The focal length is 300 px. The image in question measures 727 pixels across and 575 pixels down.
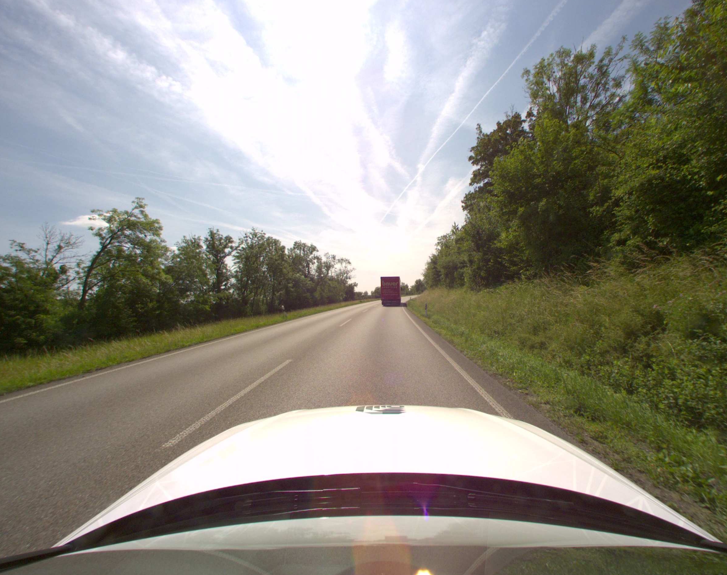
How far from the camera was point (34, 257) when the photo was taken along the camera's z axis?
30645mm

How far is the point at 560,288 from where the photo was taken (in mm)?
8661

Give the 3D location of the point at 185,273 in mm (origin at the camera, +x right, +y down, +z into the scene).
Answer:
(-19102, -1422, 32982)

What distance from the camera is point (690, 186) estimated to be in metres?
6.23

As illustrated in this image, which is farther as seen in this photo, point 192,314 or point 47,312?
point 192,314

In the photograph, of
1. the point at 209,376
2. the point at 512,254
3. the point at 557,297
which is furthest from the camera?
the point at 512,254

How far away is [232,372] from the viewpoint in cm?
618

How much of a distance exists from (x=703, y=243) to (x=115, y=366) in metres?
13.4

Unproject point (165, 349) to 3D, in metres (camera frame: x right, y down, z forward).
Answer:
(-5.95, 1.85, 9.22)

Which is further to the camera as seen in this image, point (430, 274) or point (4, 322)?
point (430, 274)

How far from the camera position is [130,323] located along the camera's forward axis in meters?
26.6

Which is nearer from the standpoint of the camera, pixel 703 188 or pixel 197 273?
pixel 703 188

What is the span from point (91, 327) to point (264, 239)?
3234cm

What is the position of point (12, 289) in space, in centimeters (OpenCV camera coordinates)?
(-2347, 12, 2100)

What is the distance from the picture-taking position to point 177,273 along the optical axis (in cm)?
3333

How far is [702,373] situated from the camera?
12.1 ft

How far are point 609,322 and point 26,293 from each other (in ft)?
105

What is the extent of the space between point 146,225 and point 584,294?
2893 centimetres

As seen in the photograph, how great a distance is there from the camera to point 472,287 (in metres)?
22.4

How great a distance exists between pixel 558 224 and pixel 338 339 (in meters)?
9.10

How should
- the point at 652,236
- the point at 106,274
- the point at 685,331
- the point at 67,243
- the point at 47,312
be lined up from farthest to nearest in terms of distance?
the point at 67,243, the point at 106,274, the point at 47,312, the point at 652,236, the point at 685,331

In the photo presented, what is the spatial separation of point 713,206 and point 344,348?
29.3ft

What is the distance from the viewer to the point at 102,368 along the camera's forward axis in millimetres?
7063
